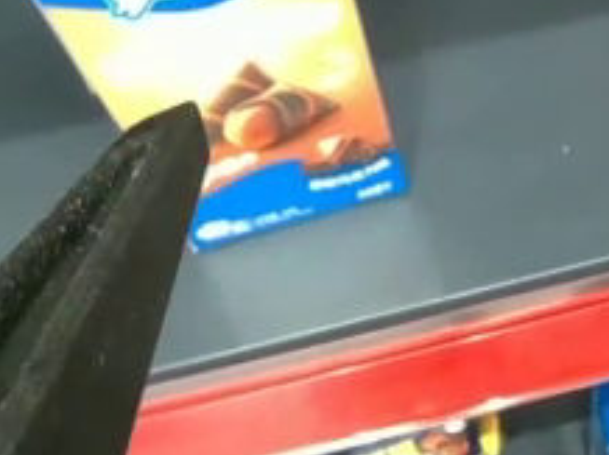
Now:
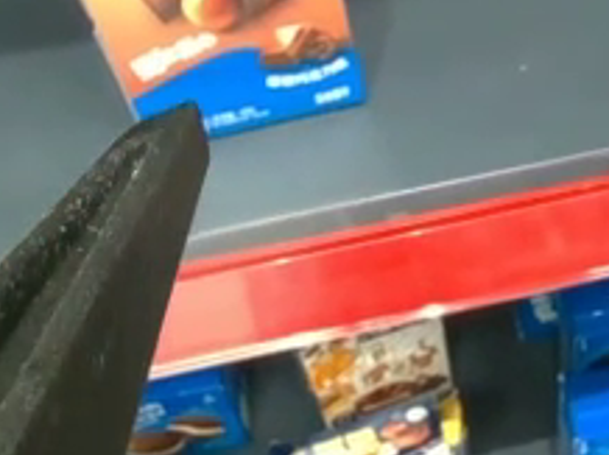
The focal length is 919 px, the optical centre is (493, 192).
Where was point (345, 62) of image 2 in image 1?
[387, 162]
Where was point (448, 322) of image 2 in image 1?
hidden
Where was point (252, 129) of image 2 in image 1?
[294, 225]
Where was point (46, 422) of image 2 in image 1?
on the gripper
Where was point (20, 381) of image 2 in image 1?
on the gripper
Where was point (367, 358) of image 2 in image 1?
hidden
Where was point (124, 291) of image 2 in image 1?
on the gripper
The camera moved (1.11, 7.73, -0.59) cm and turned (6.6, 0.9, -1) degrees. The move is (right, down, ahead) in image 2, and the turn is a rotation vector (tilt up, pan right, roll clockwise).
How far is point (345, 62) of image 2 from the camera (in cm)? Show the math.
In image 1: (387, 162)
Lens distortion: small
Corrected for the turn = (387, 162) rotated by (-6.6, -0.9, 1) degrees = (372, 266)
Parallax in y = 266 - 62 = 204 px
Pixels from centre = 266 - 192 = 74 px
Depth = (focal length * move down - pixels from centre * move ahead) / parallax = (919 * 7.73 - 74 * (-0.59)) / 204 = (7103.87 - (-43.66)) / 204 = 7147.53 / 204 = 35.0 cm
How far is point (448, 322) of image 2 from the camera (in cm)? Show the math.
In image 1: hidden, so can't triangulate
Estimated depth ≈ 79.2 cm
